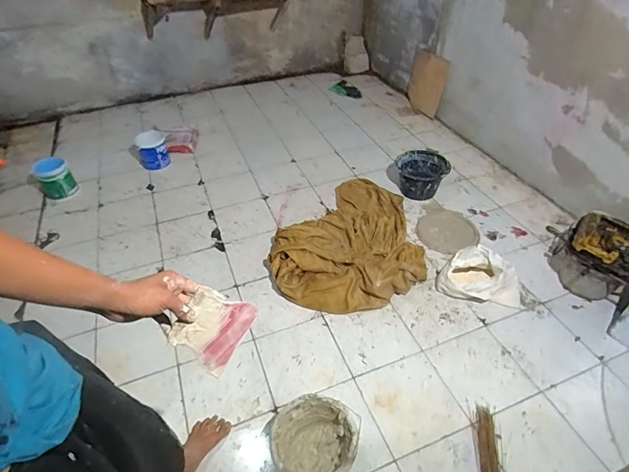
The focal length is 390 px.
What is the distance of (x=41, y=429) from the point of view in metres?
0.406

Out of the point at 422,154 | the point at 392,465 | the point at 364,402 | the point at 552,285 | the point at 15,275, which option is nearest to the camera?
the point at 15,275

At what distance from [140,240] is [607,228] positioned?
2.095 m

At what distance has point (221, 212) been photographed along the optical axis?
84.59 inches

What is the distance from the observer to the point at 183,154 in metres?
2.587

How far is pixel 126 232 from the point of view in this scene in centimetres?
203.3

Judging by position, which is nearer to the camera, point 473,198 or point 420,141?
point 473,198

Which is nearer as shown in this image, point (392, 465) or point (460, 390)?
point (392, 465)

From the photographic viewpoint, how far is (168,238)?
2.017 m

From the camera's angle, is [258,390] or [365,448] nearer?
[365,448]

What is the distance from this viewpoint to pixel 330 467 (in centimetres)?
121.2

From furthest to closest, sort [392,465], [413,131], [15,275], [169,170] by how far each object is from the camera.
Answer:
[413,131] → [169,170] → [392,465] → [15,275]

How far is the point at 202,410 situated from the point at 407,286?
957 millimetres

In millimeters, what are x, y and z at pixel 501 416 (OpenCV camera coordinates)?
(633, 611, 1318)

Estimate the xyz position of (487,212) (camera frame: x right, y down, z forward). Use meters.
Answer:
(0.932, -0.124, 2.092)

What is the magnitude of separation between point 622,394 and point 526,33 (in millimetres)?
1784

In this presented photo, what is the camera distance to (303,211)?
7.070ft

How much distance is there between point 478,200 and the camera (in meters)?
2.251

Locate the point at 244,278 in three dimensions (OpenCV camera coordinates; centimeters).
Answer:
(-32.6, 19.7, 181.1)

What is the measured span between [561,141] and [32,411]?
2339 millimetres

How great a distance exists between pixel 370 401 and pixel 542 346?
72.5cm

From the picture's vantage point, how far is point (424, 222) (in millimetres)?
2050

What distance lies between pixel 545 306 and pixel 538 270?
0.186 metres
